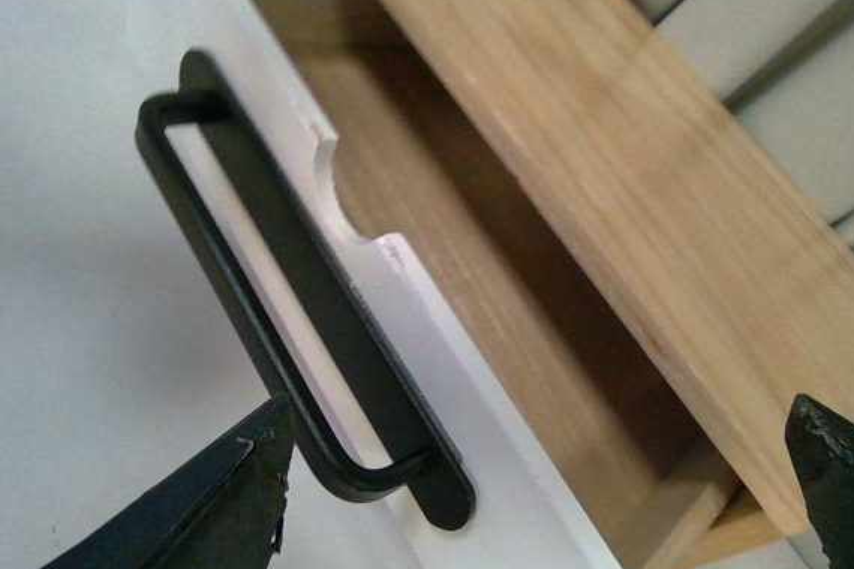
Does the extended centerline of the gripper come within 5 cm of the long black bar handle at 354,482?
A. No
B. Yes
A.
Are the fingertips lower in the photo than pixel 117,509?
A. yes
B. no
B.
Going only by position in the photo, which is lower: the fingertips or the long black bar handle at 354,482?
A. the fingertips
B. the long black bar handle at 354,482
B.
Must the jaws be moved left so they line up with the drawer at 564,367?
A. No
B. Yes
A.
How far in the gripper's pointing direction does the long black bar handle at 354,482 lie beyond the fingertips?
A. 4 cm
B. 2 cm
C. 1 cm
A.
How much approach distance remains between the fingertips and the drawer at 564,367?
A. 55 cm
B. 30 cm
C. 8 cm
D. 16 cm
D.
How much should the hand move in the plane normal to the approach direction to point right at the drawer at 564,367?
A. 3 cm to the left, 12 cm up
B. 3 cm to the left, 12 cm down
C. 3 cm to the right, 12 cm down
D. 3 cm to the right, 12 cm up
C.
